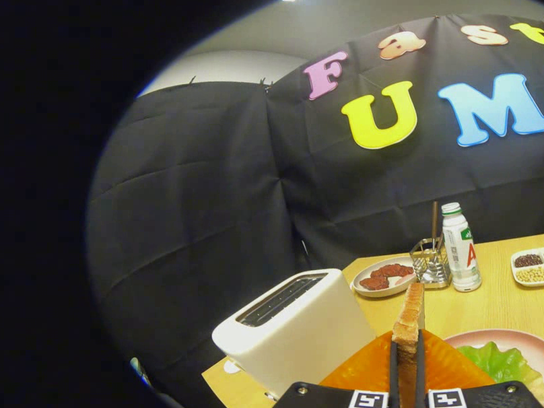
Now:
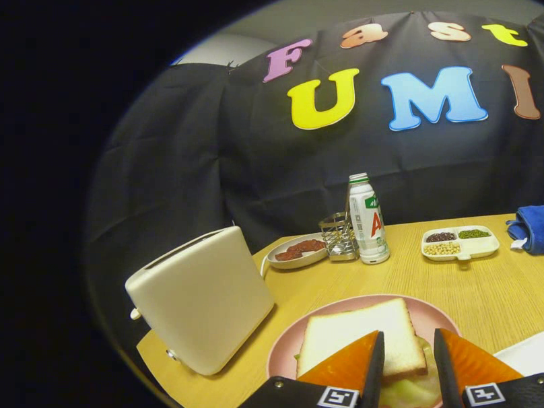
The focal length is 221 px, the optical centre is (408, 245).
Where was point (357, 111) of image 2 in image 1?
[421, 127]
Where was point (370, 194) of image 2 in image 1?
[465, 225]
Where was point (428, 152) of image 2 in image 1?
[501, 167]
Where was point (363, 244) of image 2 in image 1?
[459, 274]
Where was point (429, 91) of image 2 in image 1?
[489, 102]
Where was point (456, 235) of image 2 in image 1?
[543, 258]
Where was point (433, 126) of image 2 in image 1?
[502, 139]
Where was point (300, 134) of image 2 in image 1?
[365, 154]
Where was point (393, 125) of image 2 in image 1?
[461, 141]
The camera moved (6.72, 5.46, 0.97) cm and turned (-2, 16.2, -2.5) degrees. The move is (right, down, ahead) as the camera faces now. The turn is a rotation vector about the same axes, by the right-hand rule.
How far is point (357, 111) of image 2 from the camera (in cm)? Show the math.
Match in image 1: (421, 127)
Lens distortion: too large to triangulate
Depth ~ 69.0 cm
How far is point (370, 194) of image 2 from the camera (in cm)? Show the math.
Match in image 1: (465, 225)
Lens distortion: too large to triangulate
Depth ~ 43.1 cm
